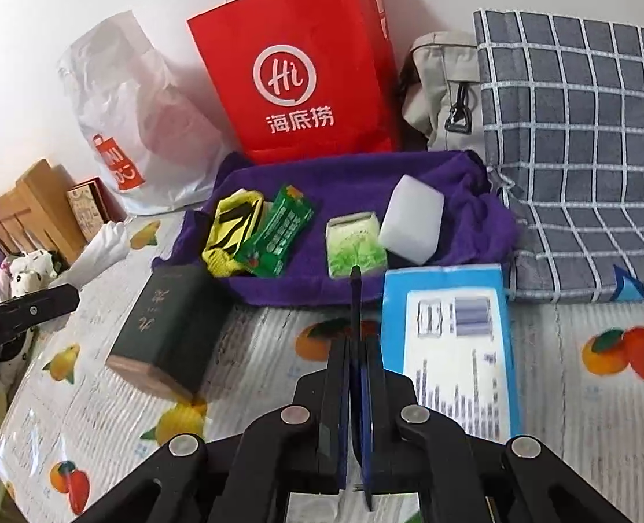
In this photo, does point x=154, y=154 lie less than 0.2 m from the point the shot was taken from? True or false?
false
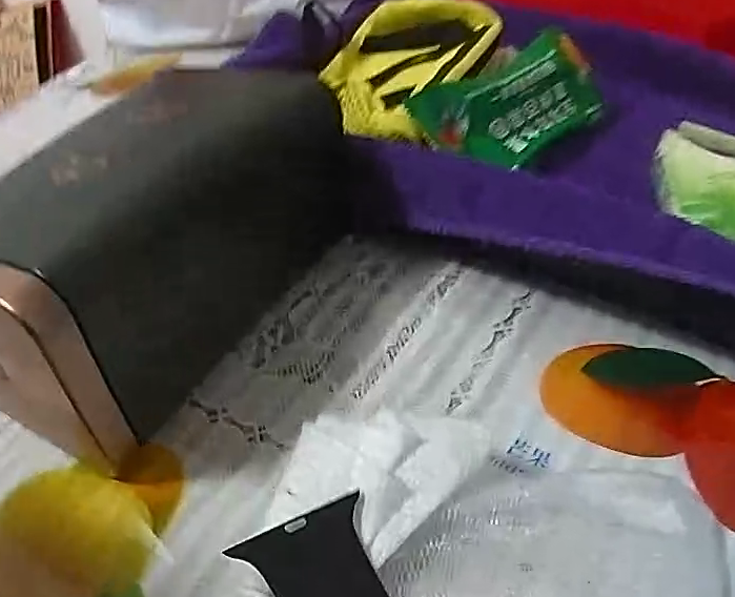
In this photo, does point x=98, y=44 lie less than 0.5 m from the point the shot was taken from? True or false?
false
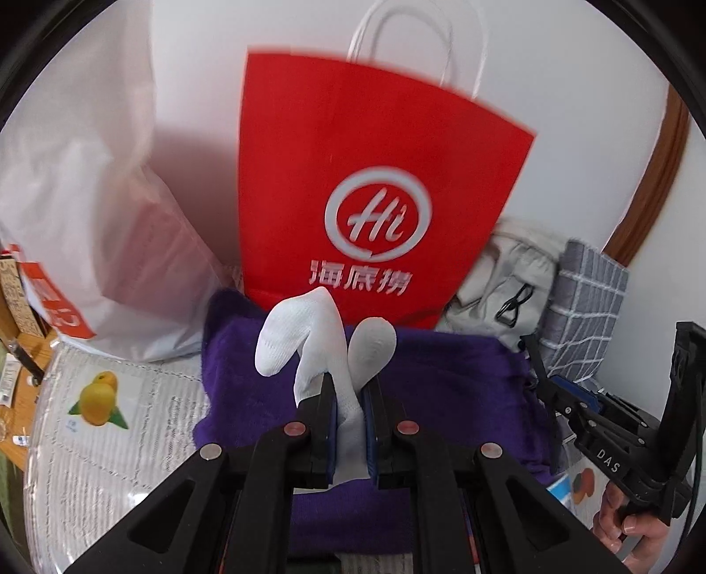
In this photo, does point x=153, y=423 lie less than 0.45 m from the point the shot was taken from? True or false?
true
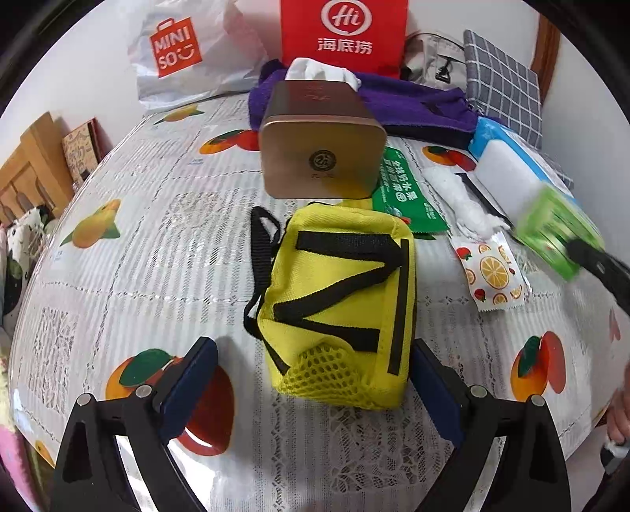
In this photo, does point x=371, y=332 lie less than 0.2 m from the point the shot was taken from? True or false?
true
